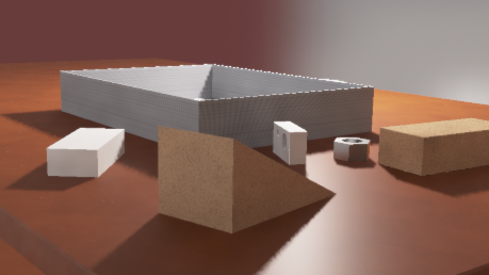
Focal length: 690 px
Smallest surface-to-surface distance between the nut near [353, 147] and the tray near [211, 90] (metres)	0.085
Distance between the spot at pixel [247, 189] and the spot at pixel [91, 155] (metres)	0.217
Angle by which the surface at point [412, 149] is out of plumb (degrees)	0
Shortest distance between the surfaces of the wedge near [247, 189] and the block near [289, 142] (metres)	0.071
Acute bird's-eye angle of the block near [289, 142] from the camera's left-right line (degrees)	77
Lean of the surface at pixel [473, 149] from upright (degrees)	0
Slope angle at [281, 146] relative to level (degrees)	85
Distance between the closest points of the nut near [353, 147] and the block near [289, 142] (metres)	0.040
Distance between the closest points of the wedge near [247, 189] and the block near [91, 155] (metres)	0.131
